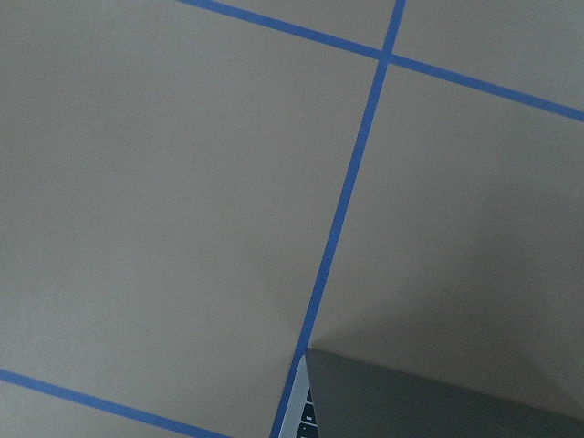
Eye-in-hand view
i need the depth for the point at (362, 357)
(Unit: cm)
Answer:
40.8 centimeters.
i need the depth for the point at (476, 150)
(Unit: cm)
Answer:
41.3 centimeters.
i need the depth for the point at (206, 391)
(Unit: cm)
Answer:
40.2 centimeters.
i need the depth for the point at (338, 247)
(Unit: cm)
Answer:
40.9 centimeters.
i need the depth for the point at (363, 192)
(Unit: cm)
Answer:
41.1 centimeters.
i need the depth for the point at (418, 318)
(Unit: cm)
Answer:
40.9 centimeters.
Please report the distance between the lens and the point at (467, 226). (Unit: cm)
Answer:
41.2 centimeters.
